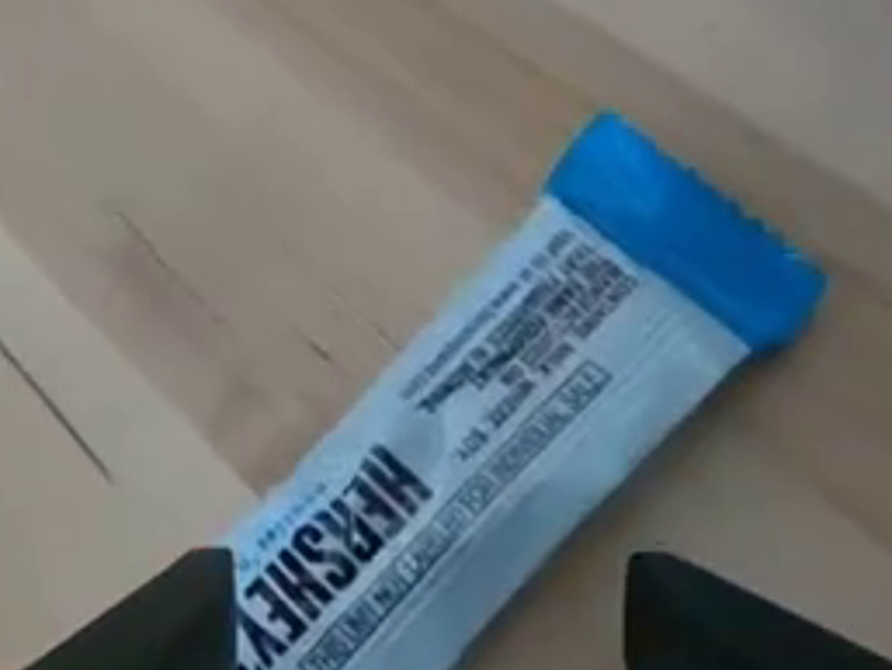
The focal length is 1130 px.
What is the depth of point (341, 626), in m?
0.117
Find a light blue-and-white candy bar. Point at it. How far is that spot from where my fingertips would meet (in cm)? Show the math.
Where the fingertips would meet: at (437, 599), depth ≈ 11.0 cm
Light blue-and-white candy bar: at (480, 477), depth ≈ 11.9 cm
Ahead = object depth - fingertip depth = 11.9 - 11.0 = 0.9 cm
Right of the fingertips ≈ 0.5 cm
Down from the fingertips ≈ -1.1 cm
Total distance = sqrt(ahead^2 + right^2 + down^2) = sqrt(0.9^2 + 0.5^2 + (-1.1)^2) = 1.5 cm
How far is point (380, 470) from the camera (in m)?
0.121
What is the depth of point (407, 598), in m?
0.116
